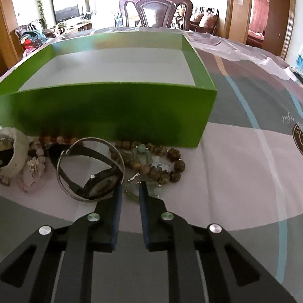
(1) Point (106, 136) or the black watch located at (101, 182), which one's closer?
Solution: The black watch located at (101, 182), I think.
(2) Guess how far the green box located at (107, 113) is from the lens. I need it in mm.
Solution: Somewhere near 132 millimetres.
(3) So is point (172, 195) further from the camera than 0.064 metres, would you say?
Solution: Yep.
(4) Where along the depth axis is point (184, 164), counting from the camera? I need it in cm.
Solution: Somewhere near 14.9 centimetres.
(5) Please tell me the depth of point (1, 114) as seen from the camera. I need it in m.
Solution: Its depth is about 0.132 metres.
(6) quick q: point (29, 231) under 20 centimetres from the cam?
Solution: Yep.
